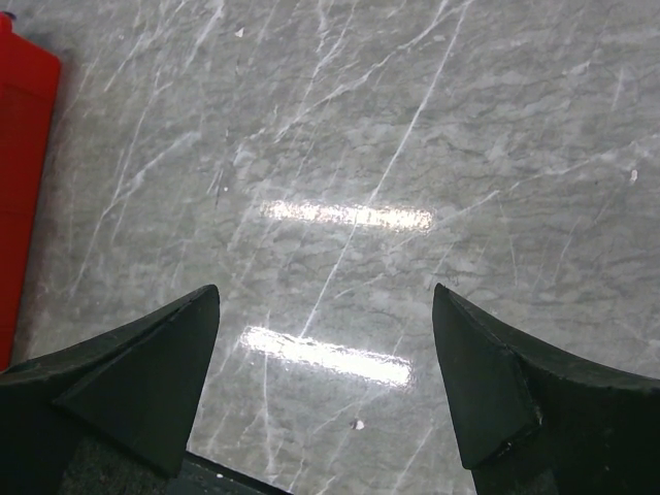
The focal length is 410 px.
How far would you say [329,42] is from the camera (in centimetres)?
36.2

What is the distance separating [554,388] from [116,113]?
52.7 cm

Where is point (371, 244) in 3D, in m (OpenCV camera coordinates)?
(0.027, 0.000, 0.329)

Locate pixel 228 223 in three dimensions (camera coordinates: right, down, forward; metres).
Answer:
(-0.105, -0.021, 0.388)

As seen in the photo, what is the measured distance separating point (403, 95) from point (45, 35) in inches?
20.28

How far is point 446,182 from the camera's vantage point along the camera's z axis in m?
0.309

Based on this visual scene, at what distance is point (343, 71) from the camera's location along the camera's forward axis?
353 millimetres

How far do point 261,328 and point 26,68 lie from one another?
1.392 feet

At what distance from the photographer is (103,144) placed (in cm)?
47.0

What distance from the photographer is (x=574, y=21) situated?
0.931ft

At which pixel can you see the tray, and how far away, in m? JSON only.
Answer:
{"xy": [21, 155], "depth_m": 0.481}

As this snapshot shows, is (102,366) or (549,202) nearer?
(102,366)

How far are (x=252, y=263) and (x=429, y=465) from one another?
22.0 centimetres

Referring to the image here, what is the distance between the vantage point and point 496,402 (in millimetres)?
88

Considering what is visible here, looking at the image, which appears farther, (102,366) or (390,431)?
(390,431)

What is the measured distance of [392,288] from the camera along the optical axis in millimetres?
319

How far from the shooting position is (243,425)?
362mm

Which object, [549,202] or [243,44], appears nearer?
[549,202]
